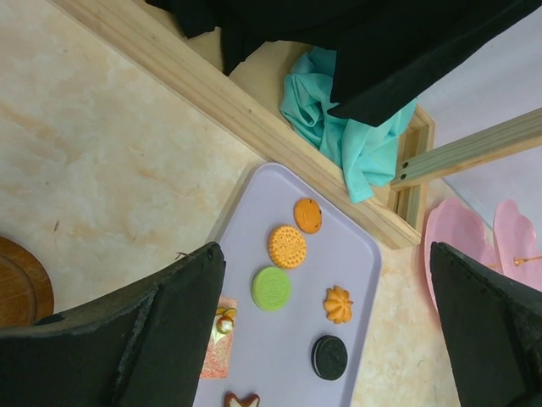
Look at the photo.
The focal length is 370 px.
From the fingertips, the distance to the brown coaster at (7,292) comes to 9.3 in.
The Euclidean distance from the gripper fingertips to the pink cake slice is 8.0 in.
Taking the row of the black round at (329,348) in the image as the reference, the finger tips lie above it.
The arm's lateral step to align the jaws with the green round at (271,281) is 2.3 in to the left.
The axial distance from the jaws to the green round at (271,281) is 4.0 in.
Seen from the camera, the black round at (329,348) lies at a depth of 16.0 in.
